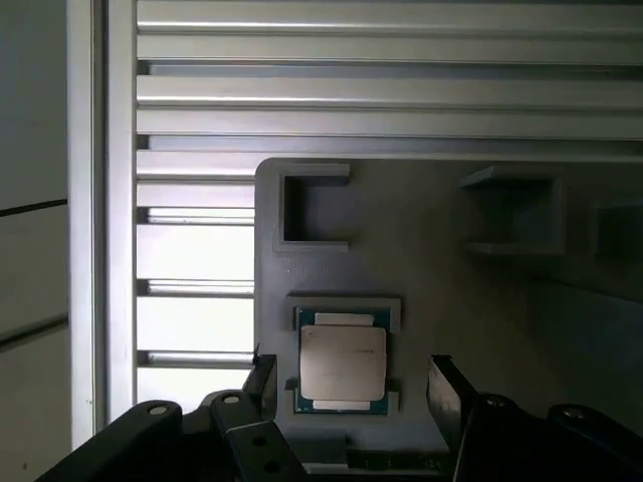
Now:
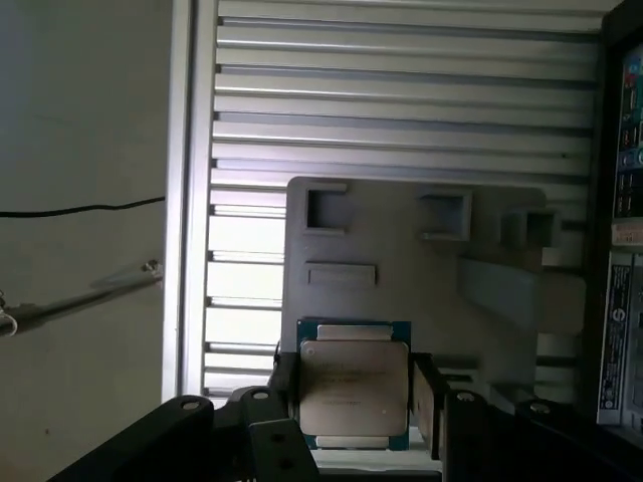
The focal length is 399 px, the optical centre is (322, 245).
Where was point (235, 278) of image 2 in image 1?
[180, 321]
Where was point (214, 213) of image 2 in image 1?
[144, 220]
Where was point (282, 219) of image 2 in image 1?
[249, 226]
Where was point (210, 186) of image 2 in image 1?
[136, 178]
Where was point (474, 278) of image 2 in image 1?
[579, 321]
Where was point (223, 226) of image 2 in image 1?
[158, 240]
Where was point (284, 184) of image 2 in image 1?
[250, 171]
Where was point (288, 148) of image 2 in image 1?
[255, 114]
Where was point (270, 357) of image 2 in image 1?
hidden
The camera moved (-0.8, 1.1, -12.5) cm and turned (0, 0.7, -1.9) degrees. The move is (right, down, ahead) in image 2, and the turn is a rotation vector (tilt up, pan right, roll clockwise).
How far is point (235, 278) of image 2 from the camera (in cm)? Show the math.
Same point in image 1: (180, 321)
Lens distortion: small
Corrected for the turn = (180, 321) rotated by (0, -0.7, 1.9) degrees = (172, 316)
Shift in x = 172 - 235 = -63 px
Pixels from centre = 172 - 322 = -150 px
Depth = (focal length × move right - pixels from centre × move ahead) / shift = (399 × (-0.8) - (-150) × (-12.5)) / (-63) = (-319.2 - 1875) / (-63) = -2194.2 / (-63) = 34.8 cm
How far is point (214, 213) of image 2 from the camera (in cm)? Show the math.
Same point in image 1: (144, 220)
Lens distortion: small
Corrected for the turn = (144, 220) rotated by (0, -0.7, 1.9) degrees = (139, 214)
Shift in x = 139 - 214 = -75 px
Pixels from centre = 139 - 322 = -183 px
Depth = (focal length × move right - pixels from centre × move ahead) / shift = (399 × (-0.8) - (-183) × (-12.5)) / (-75) = (-319.2 - 2287.5) / (-75) = -2606.7 / (-75) = 34.8 cm
